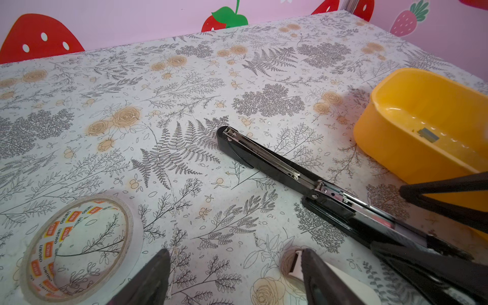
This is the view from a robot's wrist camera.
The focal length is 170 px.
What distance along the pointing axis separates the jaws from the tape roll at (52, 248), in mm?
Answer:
56 mm
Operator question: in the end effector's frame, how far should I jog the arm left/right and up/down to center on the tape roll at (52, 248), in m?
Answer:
left by 0.182 m, down by 0.062 m
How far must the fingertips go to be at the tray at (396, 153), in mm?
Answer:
247 mm
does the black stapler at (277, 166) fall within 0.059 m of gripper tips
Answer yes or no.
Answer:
no
